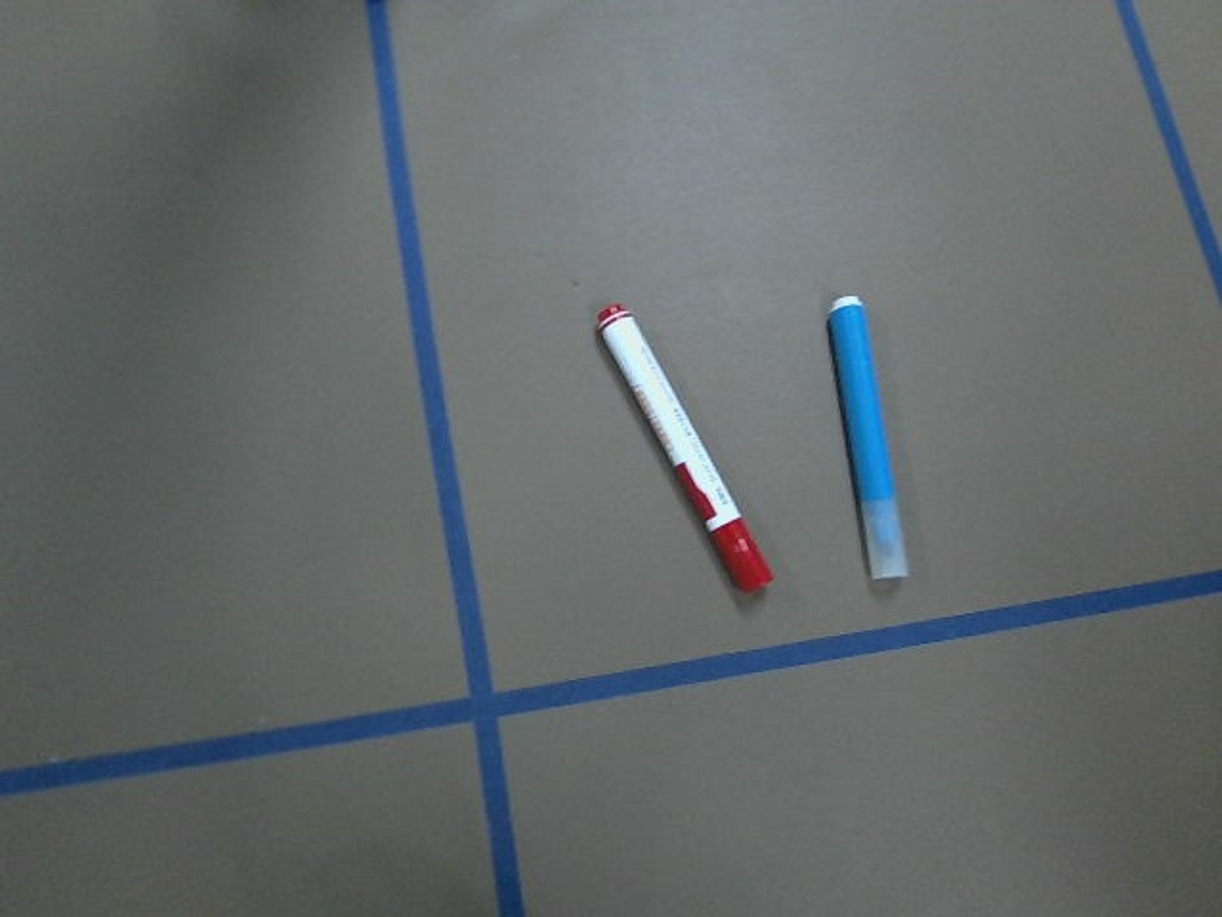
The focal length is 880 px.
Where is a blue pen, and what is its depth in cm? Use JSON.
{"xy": [846, 319], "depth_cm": 40.0}
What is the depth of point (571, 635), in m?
0.37
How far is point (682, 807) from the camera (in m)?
0.36
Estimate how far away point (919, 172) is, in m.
0.45
